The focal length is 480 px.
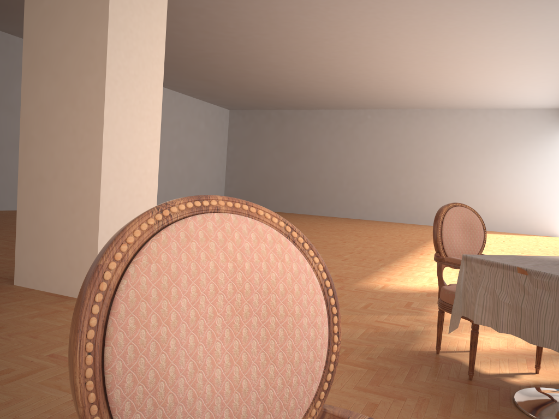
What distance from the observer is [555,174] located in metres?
15.1

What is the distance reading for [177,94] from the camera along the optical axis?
16.6 metres

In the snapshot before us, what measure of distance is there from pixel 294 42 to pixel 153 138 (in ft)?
22.5

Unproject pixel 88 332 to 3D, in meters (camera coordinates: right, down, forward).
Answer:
(-0.22, 0.13, 0.55)

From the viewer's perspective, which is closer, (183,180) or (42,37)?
(42,37)

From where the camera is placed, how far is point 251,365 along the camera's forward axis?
2.15ft

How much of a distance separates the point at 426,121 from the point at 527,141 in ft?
10.6

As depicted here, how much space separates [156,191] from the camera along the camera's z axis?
164 inches

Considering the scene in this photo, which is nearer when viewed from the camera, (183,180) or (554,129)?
(554,129)

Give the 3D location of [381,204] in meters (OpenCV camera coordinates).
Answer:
(3.66, -0.38, 17.41)

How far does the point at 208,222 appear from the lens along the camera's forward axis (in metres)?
0.65

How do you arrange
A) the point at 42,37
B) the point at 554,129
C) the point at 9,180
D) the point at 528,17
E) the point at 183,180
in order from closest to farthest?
1. the point at 42,37
2. the point at 528,17
3. the point at 9,180
4. the point at 554,129
5. the point at 183,180

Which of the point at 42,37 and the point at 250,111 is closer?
the point at 42,37

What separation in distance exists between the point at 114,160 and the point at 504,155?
1484 cm

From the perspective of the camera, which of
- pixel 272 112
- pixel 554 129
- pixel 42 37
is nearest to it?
pixel 42 37

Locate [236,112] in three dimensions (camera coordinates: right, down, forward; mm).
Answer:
(-1748, -4215, 19746)

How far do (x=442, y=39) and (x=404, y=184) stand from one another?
818cm

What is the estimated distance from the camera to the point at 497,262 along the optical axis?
7.27 feet

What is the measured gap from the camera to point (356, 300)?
168 inches

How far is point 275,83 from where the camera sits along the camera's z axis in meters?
14.3

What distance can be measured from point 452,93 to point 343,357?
42.2 ft

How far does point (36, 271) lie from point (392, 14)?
6.94 metres

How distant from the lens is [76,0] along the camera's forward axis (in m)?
3.64
